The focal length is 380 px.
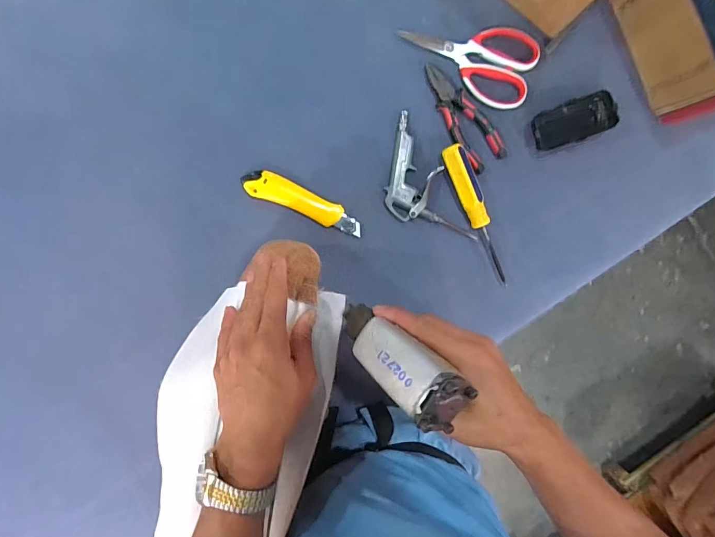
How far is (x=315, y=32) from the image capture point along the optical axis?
1.629 feet

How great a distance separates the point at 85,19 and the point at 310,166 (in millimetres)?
329

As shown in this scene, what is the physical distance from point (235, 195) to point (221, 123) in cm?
9.4

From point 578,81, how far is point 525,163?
127 millimetres

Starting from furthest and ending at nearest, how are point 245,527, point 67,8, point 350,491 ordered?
point 67,8 → point 350,491 → point 245,527

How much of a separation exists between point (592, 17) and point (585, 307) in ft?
3.431

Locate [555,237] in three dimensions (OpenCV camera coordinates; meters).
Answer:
(0.282, -0.044, 0.554)

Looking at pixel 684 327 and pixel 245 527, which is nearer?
pixel 245 527

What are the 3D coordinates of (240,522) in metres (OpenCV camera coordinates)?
(-0.087, 0.187, 0.283)

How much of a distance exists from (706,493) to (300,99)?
4.588 ft

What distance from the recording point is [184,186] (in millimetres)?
495

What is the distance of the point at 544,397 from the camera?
1.301 metres

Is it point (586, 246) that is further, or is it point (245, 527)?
point (586, 246)

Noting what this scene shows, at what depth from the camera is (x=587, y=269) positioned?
22.17 inches

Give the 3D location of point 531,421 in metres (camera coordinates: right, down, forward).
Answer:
(0.134, 0.118, 0.299)

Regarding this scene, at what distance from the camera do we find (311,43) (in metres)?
0.498

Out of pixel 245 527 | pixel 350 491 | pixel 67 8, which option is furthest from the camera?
pixel 67 8

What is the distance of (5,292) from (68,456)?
23.9 centimetres

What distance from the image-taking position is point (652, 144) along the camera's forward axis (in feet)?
1.780

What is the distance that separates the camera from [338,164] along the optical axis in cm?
51.6

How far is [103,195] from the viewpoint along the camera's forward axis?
0.495 metres

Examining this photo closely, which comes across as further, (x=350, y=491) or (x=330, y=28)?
(x=330, y=28)

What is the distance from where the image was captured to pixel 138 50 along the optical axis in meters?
0.484
